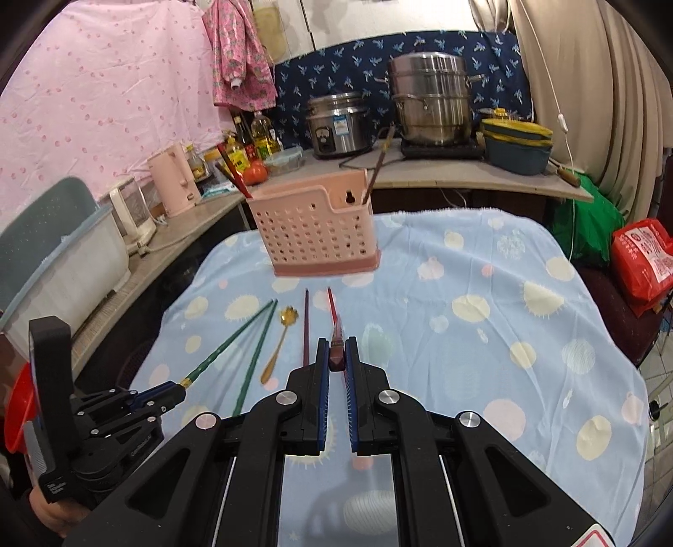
How far away from the viewer does pixel (x=234, y=398) sit?
Pixel (x=234, y=398) lies at roughly 0.271 m from the camera.

What distance is pixel (x=341, y=497) from the camera at?
The distance from the camera to pixel (x=341, y=497) is 0.169 m.

What is the true 3D distance from pixel (x=361, y=59) to pixel (x=234, y=398)?
The real-world distance between pixel (x=361, y=59) and pixel (x=234, y=398) is approximately 1.256 m.

Determine whether pixel (x=176, y=120) is positioned at a distance of less than 2 m from the camera. (yes/no)
Yes.

At what distance from the camera does pixel (x=494, y=109) appear?
From where the picture was taken, pixel (x=494, y=109) is about 0.725 m away.

